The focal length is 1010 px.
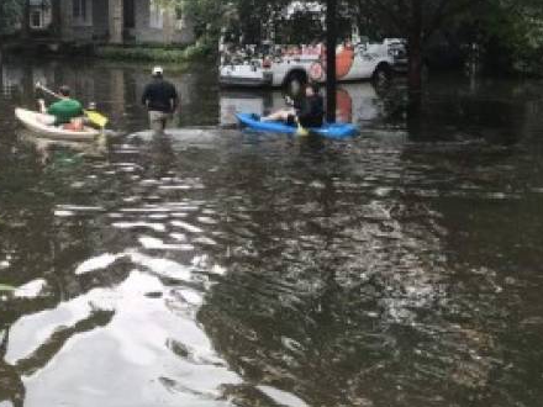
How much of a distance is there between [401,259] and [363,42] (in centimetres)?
1756

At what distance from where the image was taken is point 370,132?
22.0 meters

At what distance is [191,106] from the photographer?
1062 inches

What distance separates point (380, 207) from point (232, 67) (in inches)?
659

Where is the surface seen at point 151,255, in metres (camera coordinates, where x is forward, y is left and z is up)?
(10.89, 1.30, -0.57)

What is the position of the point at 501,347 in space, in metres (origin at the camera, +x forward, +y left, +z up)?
(8.24, -1.81, -1.13)

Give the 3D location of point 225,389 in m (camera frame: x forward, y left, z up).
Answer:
(7.11, 0.33, -1.29)

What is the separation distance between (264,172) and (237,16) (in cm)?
588

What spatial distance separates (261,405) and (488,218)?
23.5 ft

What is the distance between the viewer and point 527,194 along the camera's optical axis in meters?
15.2

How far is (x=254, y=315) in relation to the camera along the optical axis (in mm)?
8890

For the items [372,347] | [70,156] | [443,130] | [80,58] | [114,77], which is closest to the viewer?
[372,347]

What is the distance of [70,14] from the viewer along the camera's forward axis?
47588mm

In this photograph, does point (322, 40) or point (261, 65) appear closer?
point (322, 40)

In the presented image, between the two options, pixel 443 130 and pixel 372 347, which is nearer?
pixel 372 347

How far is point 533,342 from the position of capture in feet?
27.5

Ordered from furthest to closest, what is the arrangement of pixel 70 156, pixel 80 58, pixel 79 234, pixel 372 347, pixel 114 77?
pixel 80 58 → pixel 114 77 → pixel 70 156 → pixel 79 234 → pixel 372 347

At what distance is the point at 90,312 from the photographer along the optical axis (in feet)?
28.9

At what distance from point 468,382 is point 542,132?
631 inches

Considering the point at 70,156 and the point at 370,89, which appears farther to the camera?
the point at 370,89

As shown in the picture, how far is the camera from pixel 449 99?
96.4ft

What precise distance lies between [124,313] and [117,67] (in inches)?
1241

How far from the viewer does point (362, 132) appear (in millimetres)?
21951
